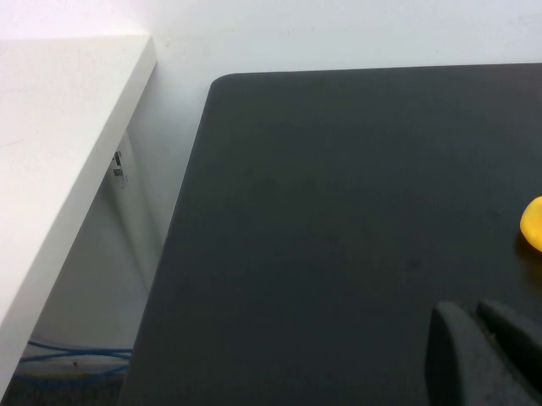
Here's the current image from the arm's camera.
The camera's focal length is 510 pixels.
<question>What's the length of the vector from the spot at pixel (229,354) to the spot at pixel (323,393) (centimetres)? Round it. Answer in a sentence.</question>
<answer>Between the spot at pixel (229,354) and the spot at pixel (323,393), the distance is 7 cm.</answer>
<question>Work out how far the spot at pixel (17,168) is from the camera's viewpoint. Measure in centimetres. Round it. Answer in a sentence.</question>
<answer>From the viewpoint of this photo, the spot at pixel (17,168) is 50 cm away.</answer>
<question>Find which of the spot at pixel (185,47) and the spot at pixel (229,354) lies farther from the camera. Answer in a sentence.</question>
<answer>Of the spot at pixel (185,47) and the spot at pixel (229,354), the one farther from the camera is the spot at pixel (185,47).</answer>
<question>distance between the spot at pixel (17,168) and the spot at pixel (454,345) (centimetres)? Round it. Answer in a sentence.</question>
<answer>The straight-line distance between the spot at pixel (17,168) and the spot at pixel (454,345) is 49 cm.</answer>
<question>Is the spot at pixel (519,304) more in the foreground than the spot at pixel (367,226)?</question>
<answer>yes</answer>
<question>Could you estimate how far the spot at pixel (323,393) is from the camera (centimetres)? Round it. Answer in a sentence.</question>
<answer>Measured from the camera, the spot at pixel (323,393) is 35 cm away.</answer>
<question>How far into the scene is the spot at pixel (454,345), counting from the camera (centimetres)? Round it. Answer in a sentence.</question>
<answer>Seen from the camera, the spot at pixel (454,345) lies at a depth of 9 cm.</answer>
